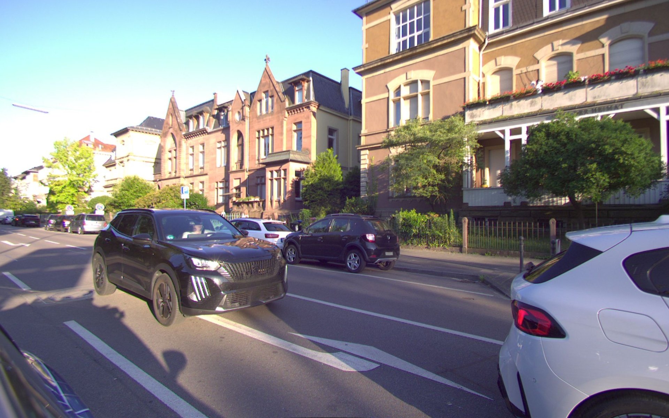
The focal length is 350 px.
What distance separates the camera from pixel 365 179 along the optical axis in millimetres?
22152

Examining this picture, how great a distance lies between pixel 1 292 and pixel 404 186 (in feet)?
49.7

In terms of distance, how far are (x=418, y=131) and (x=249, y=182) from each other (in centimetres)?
2028

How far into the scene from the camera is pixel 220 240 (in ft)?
17.3

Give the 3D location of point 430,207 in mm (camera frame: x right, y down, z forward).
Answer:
(5635, -10, 19295)

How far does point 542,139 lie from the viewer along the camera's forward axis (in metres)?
12.4

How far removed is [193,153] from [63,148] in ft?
117

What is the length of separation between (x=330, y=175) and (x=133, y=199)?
82.5 ft

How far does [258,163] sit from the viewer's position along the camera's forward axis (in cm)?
3125

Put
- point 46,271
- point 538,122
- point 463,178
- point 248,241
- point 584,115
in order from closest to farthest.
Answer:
point 248,241 → point 46,271 → point 584,115 → point 538,122 → point 463,178

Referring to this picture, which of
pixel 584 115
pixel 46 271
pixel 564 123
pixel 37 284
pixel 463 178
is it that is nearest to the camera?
pixel 37 284

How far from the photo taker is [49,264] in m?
10.0

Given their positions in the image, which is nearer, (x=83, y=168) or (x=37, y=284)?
(x=37, y=284)

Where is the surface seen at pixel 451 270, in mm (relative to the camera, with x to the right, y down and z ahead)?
(3533, 1765, 10062)

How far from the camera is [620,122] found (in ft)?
39.9

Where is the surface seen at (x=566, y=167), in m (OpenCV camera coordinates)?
(7.77, -1.29, 11.39)

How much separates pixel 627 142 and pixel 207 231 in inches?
474

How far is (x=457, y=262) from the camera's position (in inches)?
456

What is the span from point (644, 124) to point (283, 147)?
2250 centimetres

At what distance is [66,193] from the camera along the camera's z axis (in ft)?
190

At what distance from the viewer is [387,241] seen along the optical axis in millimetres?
9683

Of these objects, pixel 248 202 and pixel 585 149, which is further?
pixel 248 202

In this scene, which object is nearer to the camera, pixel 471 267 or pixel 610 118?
pixel 471 267
